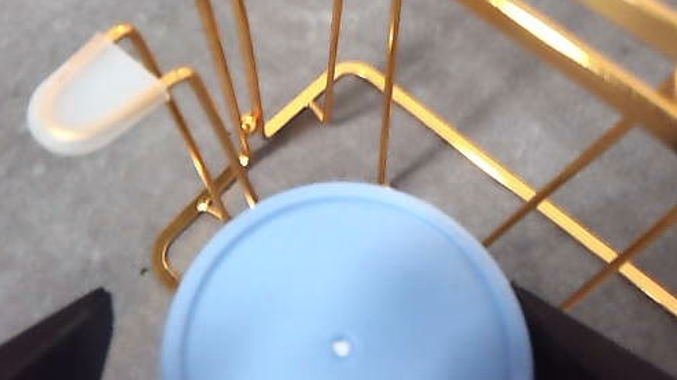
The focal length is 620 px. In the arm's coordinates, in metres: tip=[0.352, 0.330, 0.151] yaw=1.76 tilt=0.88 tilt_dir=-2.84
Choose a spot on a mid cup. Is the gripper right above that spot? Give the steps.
Mid cup: at (346, 339)
Going straight down, the gripper lands at: (309, 307)
Error right in the picture ~ 0.008 m
Error up in the picture ~ -0.012 m
Picture right, in the arm's axes = (cos(yaw), sin(yaw)) = (cos(1.76), sin(1.76)) = (-0.188, 0.982)
Picture up, in the arm's axes = (-sin(yaw), cos(yaw)) = (-0.982, -0.188)
Move = error right * picture right + error up * picture up = 0.008 * (-0.188, 0.982) + (-0.012) * (-0.982, -0.188) = (0.010, 0.010) m
Goal = tip + move = (0.352, 0.330) + (0.010, 0.010) = (0.362, 0.340) m
Length of the move = sqrt(0.010**2 + 0.010**2) = 0.014 m
Lined up (within 0.02 m)? 0.014 < 0.02, so yes
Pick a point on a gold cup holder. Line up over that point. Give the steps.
Gold cup holder: at (506, 3)
Going straight down, the gripper lands at: (309, 307)
Error right in the picture ~ 0.033 m
Error up in the picture ~ 0.028 m
Picture right, in the arm's axes = (cos(yaw), sin(yaw)) = (cos(1.76), sin(1.76)) = (-0.188, 0.982)
Picture up, in the arm's axes = (-sin(yaw), cos(yaw)) = (-0.982, -0.188)
Move = error right * picture right + error up * picture up = 0.033 * (-0.188, 0.982) + 0.028 * (-0.982, -0.188) = (-0.034, 0.027) m
Goal = tip + move = (0.352, 0.330) + (-0.034, 0.027) = (0.318, 0.357) m
Length of the move = sqrt((-0.034)**2 + 0.027**2) = 0.043 m
Already lined up (within 0.02 m)? 0.043 >= 0.02, so no
